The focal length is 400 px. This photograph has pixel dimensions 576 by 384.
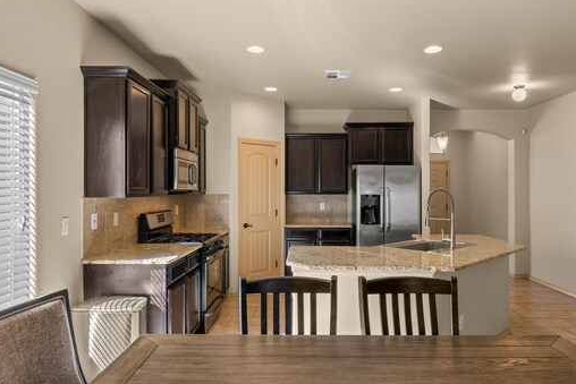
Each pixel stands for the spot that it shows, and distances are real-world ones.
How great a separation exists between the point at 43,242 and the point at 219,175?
299 centimetres

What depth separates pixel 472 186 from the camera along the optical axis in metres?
7.87

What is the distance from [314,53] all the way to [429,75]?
1462 millimetres

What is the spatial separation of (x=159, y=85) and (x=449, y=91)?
351 centimetres

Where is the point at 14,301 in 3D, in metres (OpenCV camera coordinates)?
(-1.47, 0.59, 2.16)

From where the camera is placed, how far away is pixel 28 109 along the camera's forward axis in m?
2.29

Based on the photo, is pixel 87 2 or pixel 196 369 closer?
pixel 196 369

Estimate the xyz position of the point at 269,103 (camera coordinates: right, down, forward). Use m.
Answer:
(-0.26, -1.25, 5.62)

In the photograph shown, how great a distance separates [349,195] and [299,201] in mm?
778

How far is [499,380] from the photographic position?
117cm

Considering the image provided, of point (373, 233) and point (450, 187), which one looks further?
point (450, 187)

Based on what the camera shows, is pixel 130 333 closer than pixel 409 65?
Yes

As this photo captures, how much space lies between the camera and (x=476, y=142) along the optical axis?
7711mm

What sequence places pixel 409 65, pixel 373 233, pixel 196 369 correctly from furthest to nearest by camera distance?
pixel 373 233
pixel 409 65
pixel 196 369

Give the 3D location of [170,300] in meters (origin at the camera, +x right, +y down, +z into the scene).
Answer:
(-0.83, 0.77, 2.84)

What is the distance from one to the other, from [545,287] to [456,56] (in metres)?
3.79

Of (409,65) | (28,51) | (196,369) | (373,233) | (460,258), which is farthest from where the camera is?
(373,233)

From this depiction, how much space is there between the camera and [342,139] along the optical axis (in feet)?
19.4

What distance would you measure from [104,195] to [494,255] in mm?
2850

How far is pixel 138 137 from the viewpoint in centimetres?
301

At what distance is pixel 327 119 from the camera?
20.5ft

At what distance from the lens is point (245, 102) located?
5.36 meters

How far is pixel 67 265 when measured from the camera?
2.61m
